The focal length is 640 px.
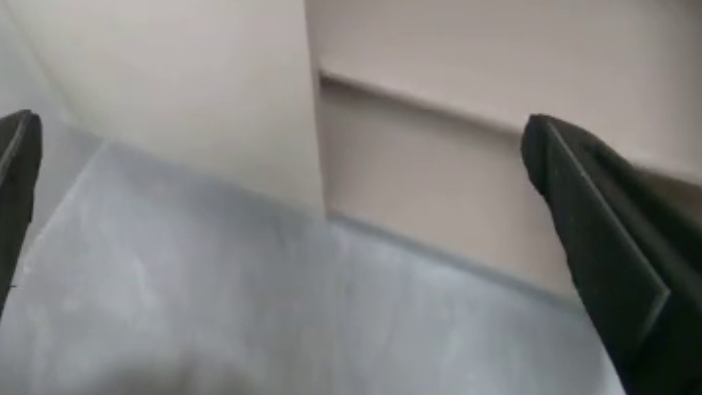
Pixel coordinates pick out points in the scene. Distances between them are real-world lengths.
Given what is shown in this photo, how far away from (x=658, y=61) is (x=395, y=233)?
0.395 m

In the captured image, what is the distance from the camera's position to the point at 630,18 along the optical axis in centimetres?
61.4

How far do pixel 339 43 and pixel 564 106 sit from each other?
0.210 metres

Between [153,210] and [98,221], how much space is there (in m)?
0.092

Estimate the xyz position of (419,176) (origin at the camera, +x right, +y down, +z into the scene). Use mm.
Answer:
(88, -29, 896)

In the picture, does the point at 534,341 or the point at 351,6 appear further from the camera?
the point at 534,341

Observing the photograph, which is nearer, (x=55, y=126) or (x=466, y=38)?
(x=466, y=38)

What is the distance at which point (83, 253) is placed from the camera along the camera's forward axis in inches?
38.08

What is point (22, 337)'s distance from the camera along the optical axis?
90.1 centimetres

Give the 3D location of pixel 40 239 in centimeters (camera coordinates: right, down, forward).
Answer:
(-50.1, 7.1, 96.7)

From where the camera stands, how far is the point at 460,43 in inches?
24.37

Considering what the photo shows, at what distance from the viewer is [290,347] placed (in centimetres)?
91.4

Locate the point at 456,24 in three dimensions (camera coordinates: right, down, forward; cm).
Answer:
(9.9, -16.7, 62.7)

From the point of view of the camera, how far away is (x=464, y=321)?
3.098ft

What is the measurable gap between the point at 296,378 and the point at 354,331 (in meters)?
0.106

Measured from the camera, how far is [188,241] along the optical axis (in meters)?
0.983

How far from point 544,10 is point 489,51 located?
0.219 feet

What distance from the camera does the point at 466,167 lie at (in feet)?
2.949

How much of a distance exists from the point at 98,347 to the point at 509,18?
0.703 metres

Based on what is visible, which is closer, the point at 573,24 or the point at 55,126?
the point at 573,24

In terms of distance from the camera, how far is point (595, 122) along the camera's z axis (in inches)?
22.77
